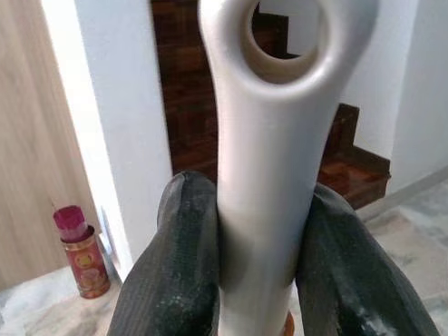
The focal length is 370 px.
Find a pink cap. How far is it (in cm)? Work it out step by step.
Location: (71, 220)
Opposite edges: (65, 208), (77, 239)
Size in pixels = √((77 - 65)² + (239 - 208)²) = 33 px
Real size ≈ 9.0 cm
Depth = focal length · real size / size in pixels = 370 · 9.0 / 33 = 100.9 cm
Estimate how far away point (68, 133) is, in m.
1.087
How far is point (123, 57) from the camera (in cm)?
70.9
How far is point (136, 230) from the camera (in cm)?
85.3
